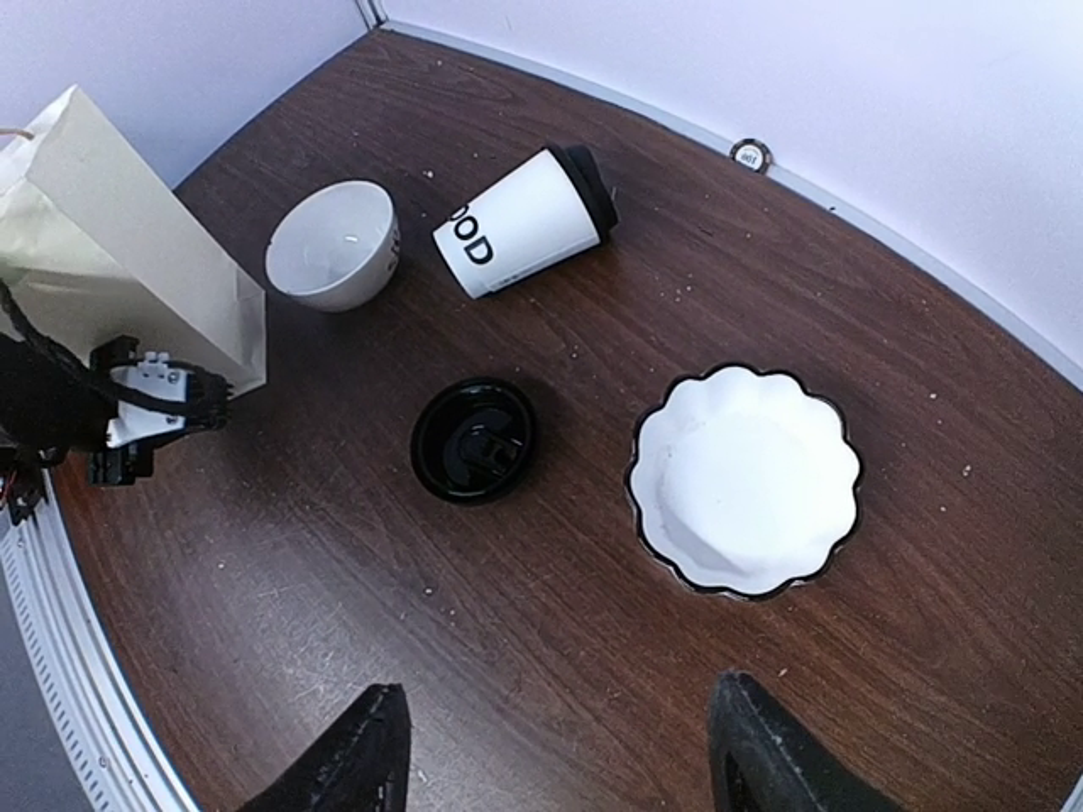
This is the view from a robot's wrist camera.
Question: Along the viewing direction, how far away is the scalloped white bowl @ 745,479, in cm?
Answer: 34.2

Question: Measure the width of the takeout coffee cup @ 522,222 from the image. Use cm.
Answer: 7.2

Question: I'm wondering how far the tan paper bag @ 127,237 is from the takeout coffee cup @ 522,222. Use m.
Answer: 0.274

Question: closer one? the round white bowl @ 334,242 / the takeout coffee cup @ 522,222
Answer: takeout coffee cup

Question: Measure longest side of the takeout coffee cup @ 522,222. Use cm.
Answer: 12.3

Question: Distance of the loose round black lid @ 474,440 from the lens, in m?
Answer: 0.387

